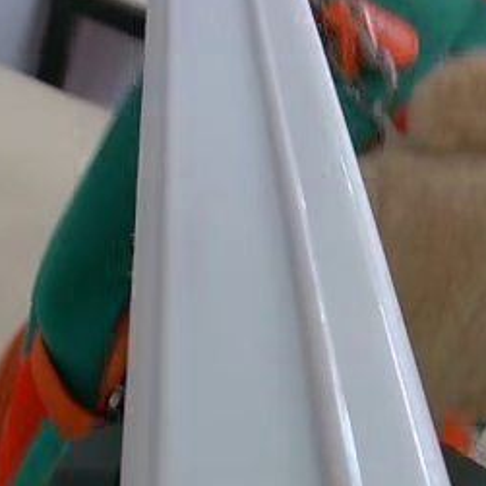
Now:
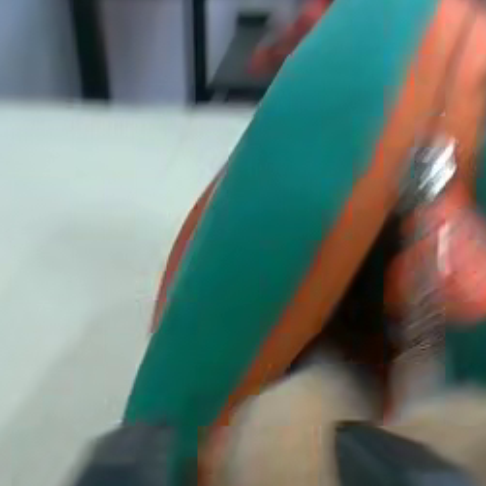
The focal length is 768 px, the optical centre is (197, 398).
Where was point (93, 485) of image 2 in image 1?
on the gripper
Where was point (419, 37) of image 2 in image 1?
out of view
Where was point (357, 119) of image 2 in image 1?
out of view
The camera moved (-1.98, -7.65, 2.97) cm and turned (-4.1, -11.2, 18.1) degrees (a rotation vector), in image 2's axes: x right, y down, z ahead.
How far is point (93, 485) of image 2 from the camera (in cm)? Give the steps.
Same point in image 1: it moves with the camera, so can't triangulate
Depth by eye ≈ 7.7 cm
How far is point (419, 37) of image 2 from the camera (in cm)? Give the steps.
Same point in image 1: out of view, so can't triangulate
Depth by eye ≈ 11.7 cm
